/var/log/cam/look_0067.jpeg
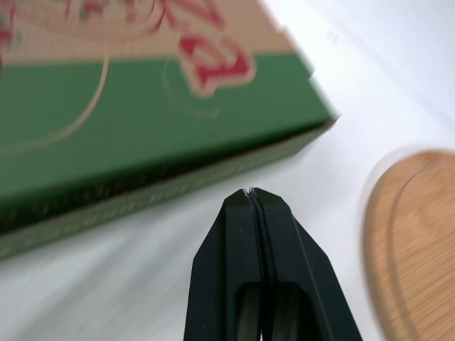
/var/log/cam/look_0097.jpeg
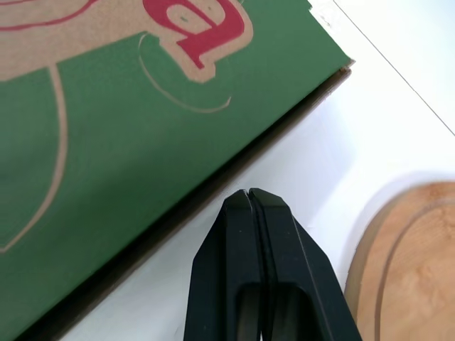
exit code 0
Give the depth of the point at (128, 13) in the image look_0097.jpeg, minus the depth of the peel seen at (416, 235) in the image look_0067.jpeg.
-10.9 centimetres.
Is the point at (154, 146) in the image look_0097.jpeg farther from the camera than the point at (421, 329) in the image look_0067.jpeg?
No.
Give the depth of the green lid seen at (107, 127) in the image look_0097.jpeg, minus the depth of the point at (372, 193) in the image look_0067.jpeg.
-13.3 centimetres.
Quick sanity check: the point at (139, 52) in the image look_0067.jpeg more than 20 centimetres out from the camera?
No.
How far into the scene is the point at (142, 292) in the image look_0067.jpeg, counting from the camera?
14.0 centimetres.
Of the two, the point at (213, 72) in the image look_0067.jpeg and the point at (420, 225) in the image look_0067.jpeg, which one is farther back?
The point at (420, 225) in the image look_0067.jpeg.
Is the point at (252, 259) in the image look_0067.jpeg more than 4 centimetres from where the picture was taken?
Yes.
